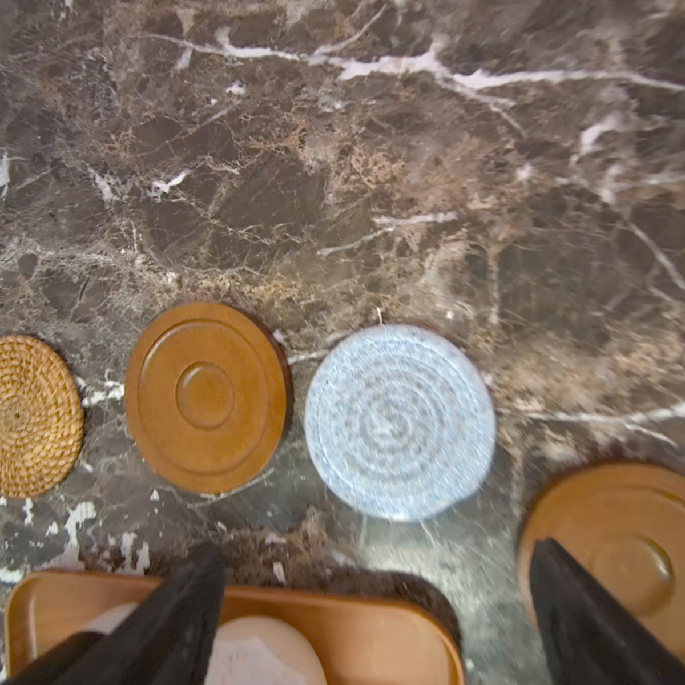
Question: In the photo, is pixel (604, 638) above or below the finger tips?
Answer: below

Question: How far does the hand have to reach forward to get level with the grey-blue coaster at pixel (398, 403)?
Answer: 11.8 centimetres

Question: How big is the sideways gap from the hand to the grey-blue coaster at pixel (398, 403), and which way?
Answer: 1.3 centimetres to the right

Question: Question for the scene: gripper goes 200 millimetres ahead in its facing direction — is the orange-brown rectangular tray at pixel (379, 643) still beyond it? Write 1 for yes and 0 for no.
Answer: 0

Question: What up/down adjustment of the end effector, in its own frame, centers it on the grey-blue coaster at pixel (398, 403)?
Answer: 3.7 centimetres down

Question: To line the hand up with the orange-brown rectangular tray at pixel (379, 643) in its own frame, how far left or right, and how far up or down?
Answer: 0.3 centimetres to the right and 16.0 centimetres down

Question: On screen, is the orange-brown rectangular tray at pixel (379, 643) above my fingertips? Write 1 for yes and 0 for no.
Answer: 0

